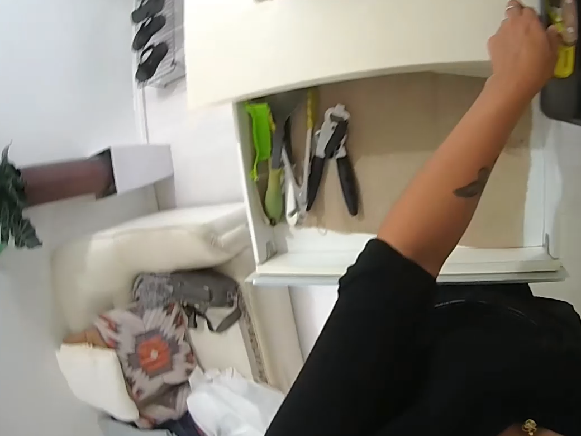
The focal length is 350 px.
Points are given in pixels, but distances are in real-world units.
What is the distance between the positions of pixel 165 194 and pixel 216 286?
33.34 inches

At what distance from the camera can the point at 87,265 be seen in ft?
3.81

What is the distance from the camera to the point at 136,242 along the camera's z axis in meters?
1.12

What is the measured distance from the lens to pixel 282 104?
0.58m

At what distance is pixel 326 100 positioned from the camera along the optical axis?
58.4 cm

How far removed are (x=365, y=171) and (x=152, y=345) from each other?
1.05 meters

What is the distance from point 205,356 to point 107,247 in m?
0.59

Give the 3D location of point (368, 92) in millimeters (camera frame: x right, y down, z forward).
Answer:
(127, -219, 555)

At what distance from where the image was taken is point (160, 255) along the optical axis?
3.576 feet

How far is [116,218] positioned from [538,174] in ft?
5.48

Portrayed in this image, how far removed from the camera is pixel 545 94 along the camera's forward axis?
299 mm

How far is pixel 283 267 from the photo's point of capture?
2.211 ft

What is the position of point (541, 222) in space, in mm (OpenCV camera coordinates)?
(428, 2, 478)

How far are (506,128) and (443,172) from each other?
0.08 m

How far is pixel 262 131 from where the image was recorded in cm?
64.5

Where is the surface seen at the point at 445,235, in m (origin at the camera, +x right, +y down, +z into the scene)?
(0.139, 0.015, 0.287)

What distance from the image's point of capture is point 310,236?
2.269 ft
